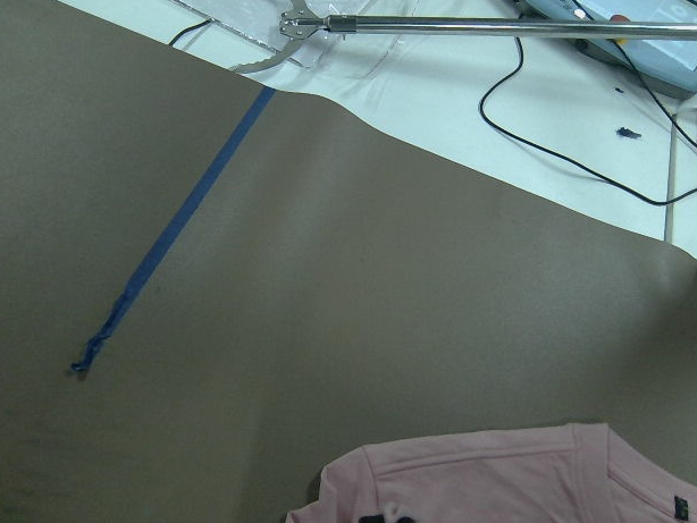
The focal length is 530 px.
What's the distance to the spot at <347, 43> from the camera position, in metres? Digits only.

0.614

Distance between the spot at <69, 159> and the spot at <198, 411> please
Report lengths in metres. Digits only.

0.196

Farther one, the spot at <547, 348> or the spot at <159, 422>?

spot at <547, 348>

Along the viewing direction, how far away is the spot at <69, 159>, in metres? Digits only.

0.357

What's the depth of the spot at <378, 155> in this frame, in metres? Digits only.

0.403

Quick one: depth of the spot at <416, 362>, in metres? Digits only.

0.327

